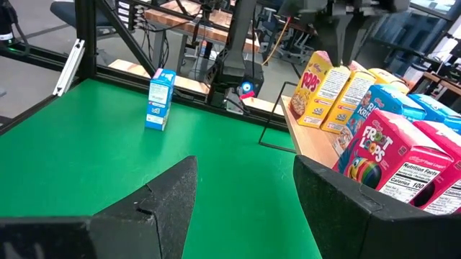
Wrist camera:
How far into the scene is the yellow box near (362,79), counting from the camera?
Answer: Approximately 39.1cm.
Distance from the yellow box near (362,79) to the blue cereal box near (162,82)?
Answer: Approximately 37.2cm.
Quick question, how long is the blue cereal box near (162,82)?
Answer: Approximately 13.4cm.
Exceeds 2cm in width: the blue cereal box near (162,82)? Answer yes or no.
Answer: Yes.
